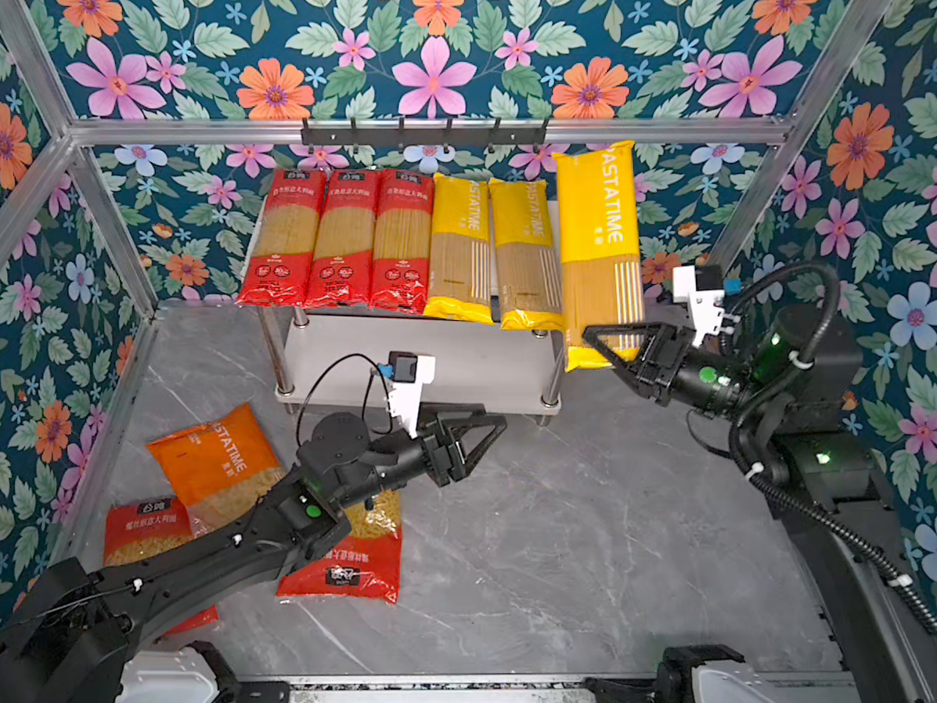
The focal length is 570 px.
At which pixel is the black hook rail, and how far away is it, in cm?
(354, 138), 93.8 cm
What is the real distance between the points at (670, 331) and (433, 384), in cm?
24.5
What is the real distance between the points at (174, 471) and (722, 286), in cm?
82.1
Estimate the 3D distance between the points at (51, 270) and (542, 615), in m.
0.950
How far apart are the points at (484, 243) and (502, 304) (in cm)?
11.4
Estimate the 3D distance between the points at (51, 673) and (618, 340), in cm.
57.7
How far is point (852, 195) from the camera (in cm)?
84.9
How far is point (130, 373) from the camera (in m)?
1.185
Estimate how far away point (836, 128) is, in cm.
87.7
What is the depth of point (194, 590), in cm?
48.8
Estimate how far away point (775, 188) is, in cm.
101.2
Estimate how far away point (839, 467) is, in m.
0.463
